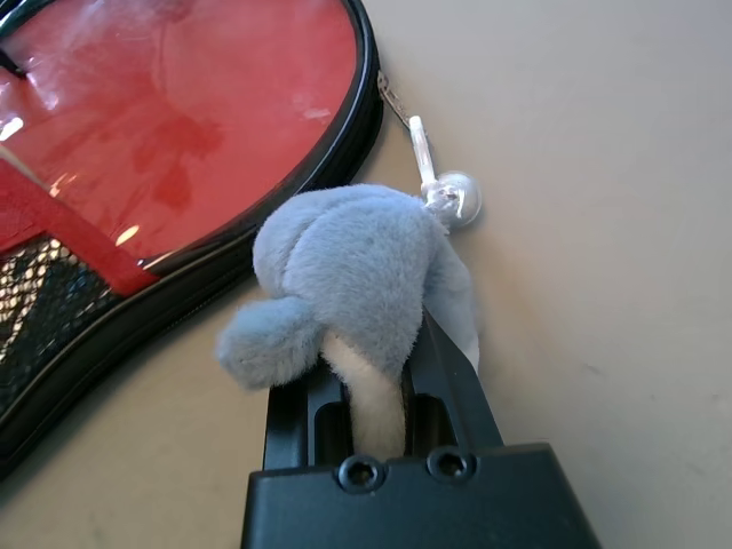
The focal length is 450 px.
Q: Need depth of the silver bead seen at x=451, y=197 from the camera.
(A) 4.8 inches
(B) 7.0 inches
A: B
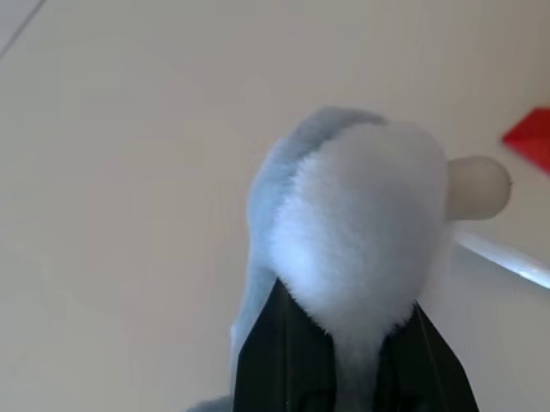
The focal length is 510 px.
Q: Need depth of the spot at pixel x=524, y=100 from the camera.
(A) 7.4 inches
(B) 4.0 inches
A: A
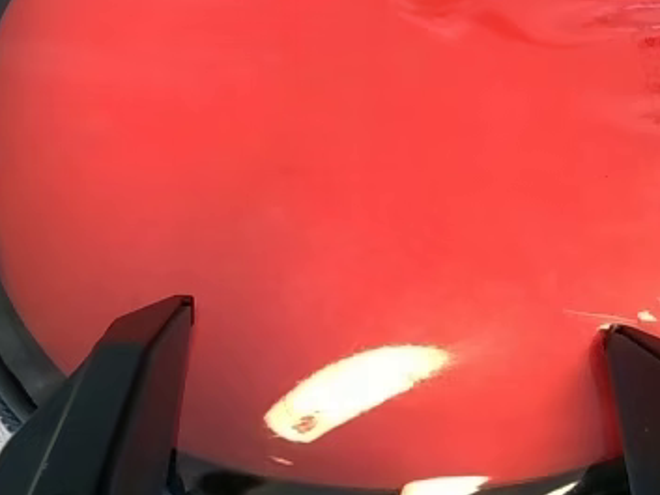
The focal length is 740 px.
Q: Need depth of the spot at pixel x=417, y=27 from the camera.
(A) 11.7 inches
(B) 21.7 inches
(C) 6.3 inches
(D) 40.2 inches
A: C
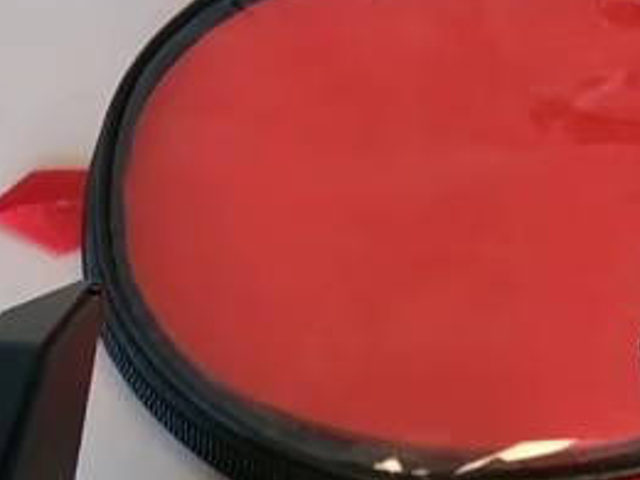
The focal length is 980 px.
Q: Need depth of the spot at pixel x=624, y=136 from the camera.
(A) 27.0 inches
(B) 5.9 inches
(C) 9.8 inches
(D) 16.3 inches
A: C
